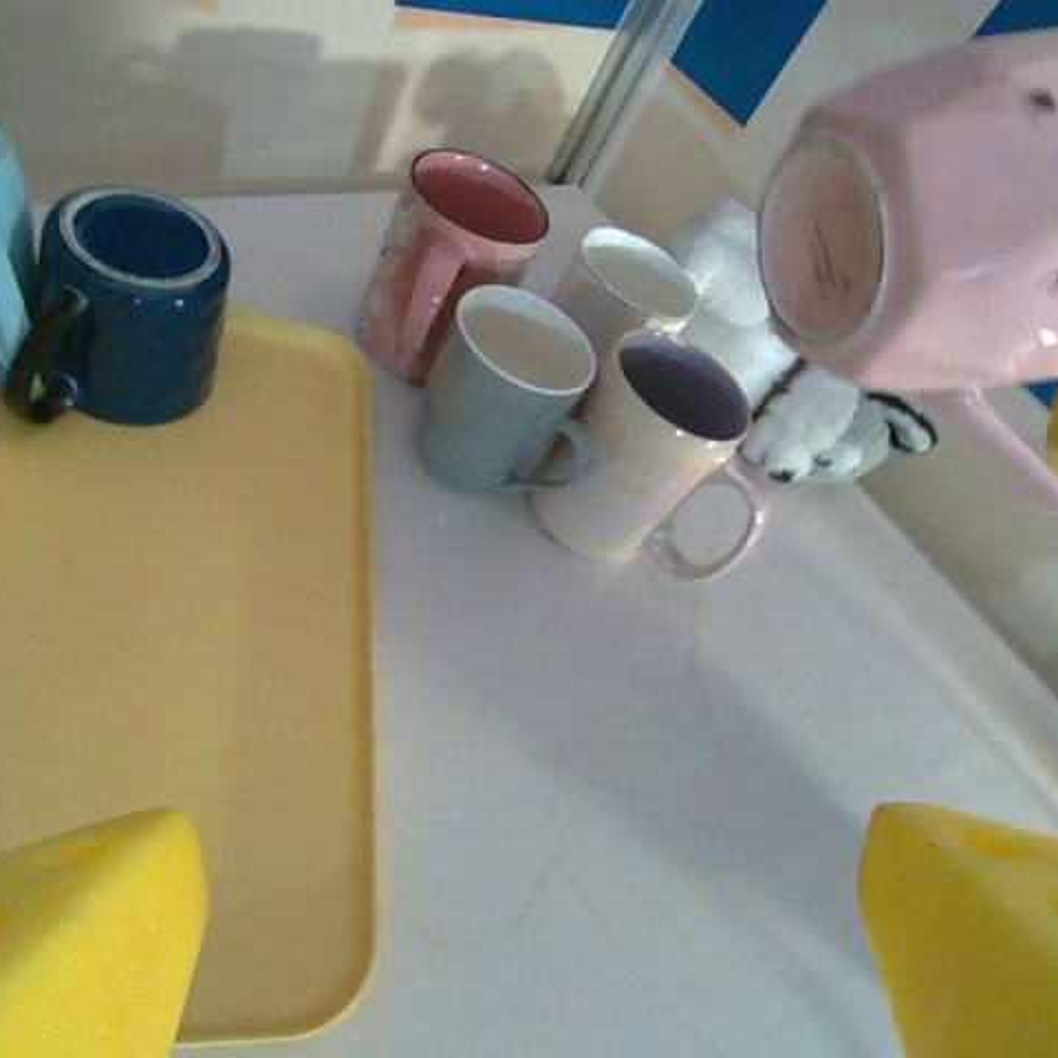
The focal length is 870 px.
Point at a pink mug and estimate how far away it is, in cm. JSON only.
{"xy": [422, 276], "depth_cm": 47.0}
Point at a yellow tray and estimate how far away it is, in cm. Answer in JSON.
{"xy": [133, 627], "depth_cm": 37.8}
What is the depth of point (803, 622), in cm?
57.6
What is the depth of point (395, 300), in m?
0.510
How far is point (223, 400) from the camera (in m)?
0.478
